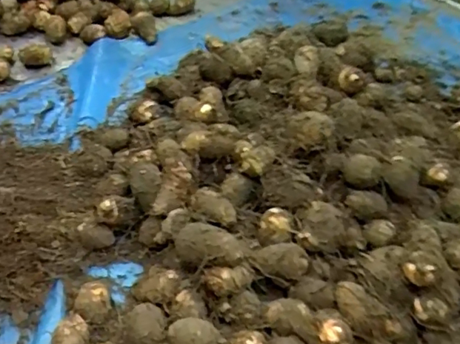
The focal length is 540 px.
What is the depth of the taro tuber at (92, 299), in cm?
54.3
